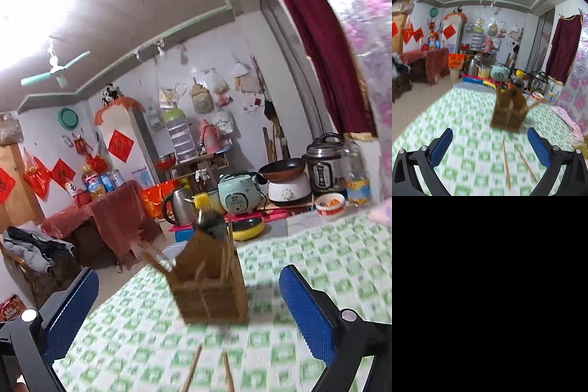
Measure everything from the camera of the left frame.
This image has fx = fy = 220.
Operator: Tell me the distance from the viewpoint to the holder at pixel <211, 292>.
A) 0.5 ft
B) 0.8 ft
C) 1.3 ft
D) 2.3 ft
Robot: C)
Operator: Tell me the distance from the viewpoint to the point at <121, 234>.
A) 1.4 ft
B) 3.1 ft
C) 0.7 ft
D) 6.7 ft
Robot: D)
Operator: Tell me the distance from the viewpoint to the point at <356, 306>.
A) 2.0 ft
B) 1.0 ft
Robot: B)
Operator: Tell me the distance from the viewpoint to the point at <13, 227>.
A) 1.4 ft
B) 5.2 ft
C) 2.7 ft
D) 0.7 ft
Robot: B)
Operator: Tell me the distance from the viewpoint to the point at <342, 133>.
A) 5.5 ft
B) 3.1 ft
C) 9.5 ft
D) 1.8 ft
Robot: B)
